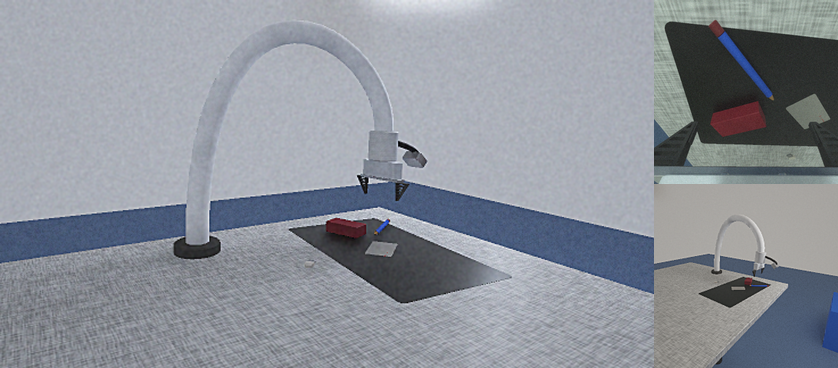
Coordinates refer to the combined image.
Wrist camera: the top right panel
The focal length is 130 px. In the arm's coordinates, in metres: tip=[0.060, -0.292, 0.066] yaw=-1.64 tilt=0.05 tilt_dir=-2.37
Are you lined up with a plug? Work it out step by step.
Plug: pixel (791, 156)
Spot straight below the gripper: (751, 78)
Gap right in the picture ≈ 0.105 m
Gap up in the picture ≈ -0.261 m
Picture right, in the arm's axes = (cos(yaw), sin(yaw)) = (cos(-1.64), sin(-1.64)) = (-0.069, -0.998)
Picture up, in the arm's axes = (-sin(yaw), cos(yaw)) = (0.998, -0.069)
Move = gap right · picture right + gap up · picture up = 0.105 · (-0.069, -0.998) + (-0.261) · (0.998, -0.069) = (-0.268, -0.087) m
New position = tip + move = (0.060, -0.292) + (-0.268, -0.087) = (-0.208, -0.379) m
Length of the move = √((-0.268)² + (-0.087)²) = 0.282 m
Lined up (within 0.02 m)? 0.282 ≥ 0.02, so no
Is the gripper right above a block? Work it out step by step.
Block: pixel (739, 119)
Spot straight below the gripper: (751, 78)
Gap right in the picture ≈ -0.022 m
Gap up in the picture ≈ -0.065 m
Picture right, in the arm's axes = (cos(yaw), sin(yaw)) = (cos(-1.64), sin(-1.64)) = (-0.069, -0.998)
Picture up, in the arm's axes = (-sin(yaw), cos(yaw)) = (0.998, -0.069)
Move = gap right · picture right + gap up · picture up = -0.022 · (-0.069, -0.998) + (-0.065) · (0.998, -0.069) = (-0.063, 0.026) m
New position = tip + move = (0.060, -0.292) + (-0.063, 0.026) = (-0.003, -0.266) m
Length of the move = √((-0.063)² + 0.026²) = 0.068 m
Lined up (within 0.02 m)? 0.068 ≥ 0.02, so no
